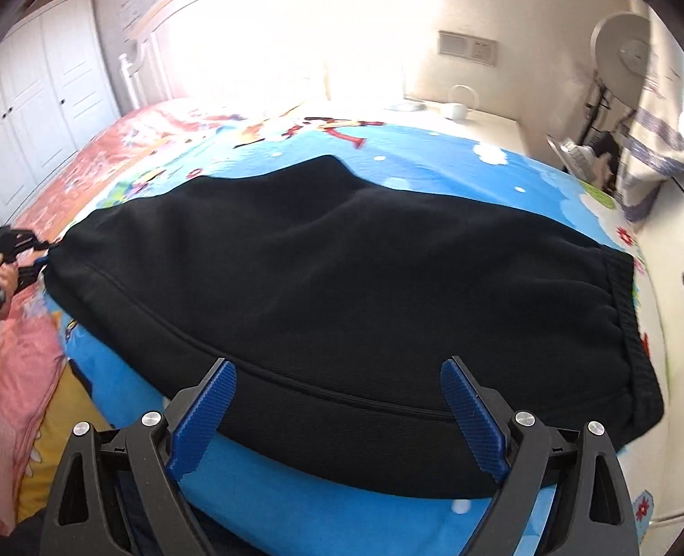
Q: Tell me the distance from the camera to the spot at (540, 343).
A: 16.0 centimetres
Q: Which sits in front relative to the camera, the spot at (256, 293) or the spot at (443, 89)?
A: The spot at (256, 293)
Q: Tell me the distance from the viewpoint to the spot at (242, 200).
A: 29.1 centimetres
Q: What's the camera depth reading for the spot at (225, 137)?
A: 52.5 centimetres
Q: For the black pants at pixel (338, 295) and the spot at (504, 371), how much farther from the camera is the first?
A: 4.9 centimetres
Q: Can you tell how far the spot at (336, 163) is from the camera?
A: 29.8 centimetres
